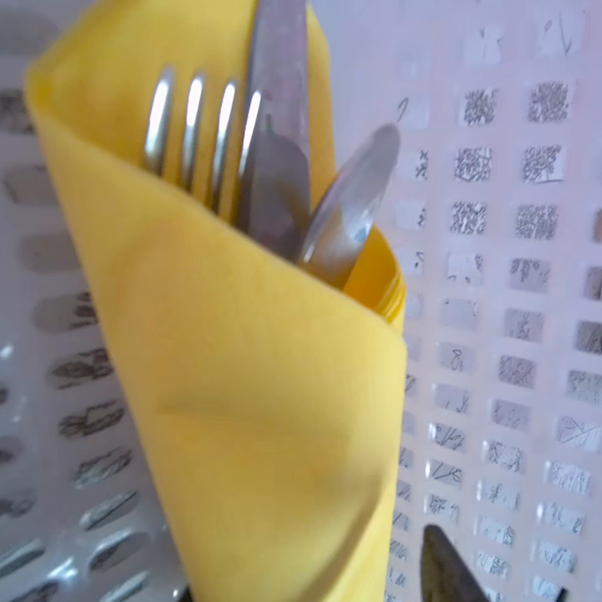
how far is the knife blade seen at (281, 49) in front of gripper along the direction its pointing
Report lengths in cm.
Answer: 2.7 cm
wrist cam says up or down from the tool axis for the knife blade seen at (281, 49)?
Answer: up
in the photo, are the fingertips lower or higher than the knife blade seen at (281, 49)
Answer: lower
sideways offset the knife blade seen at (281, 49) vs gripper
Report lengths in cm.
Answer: left 0.9 cm
